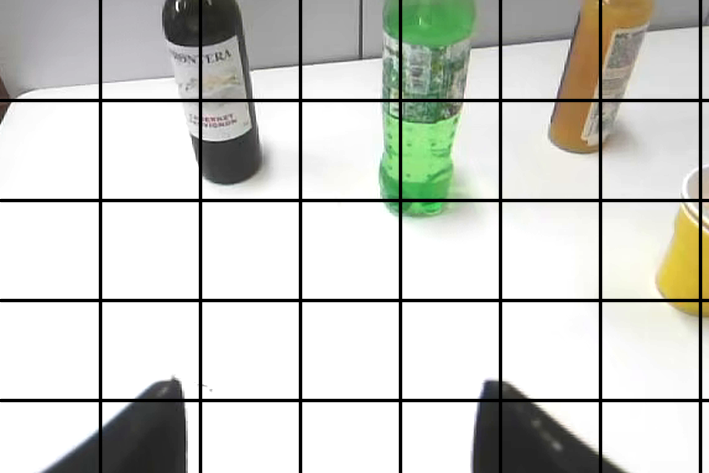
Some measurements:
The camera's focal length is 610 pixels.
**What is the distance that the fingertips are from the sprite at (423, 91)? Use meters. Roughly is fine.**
0.32 meters

